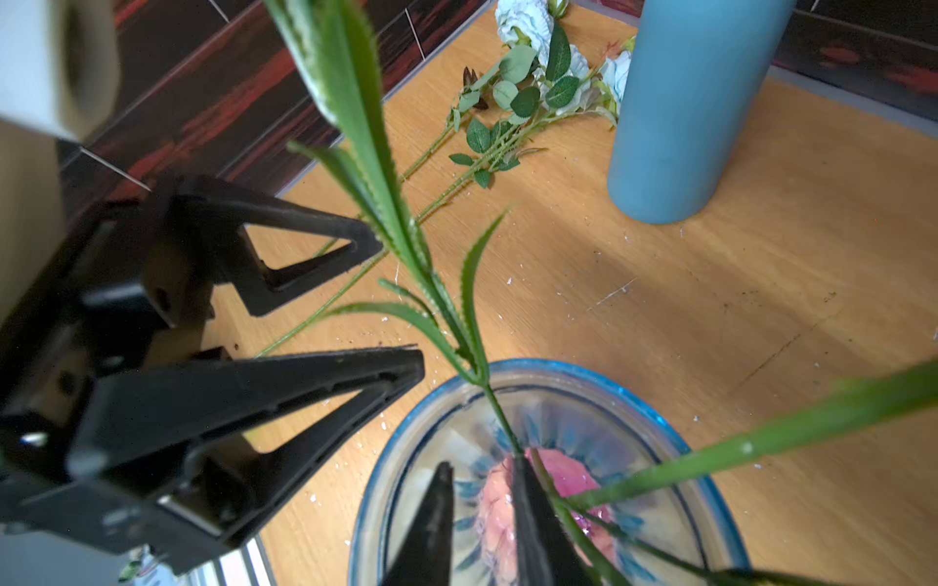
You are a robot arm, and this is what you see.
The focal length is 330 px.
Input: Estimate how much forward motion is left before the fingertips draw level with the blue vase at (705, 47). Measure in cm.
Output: That'd be 17.9 cm.
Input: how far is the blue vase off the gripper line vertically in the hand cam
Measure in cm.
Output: The blue vase is 12.2 cm up.
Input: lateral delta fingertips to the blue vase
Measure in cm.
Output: About 13.9 cm to the right.
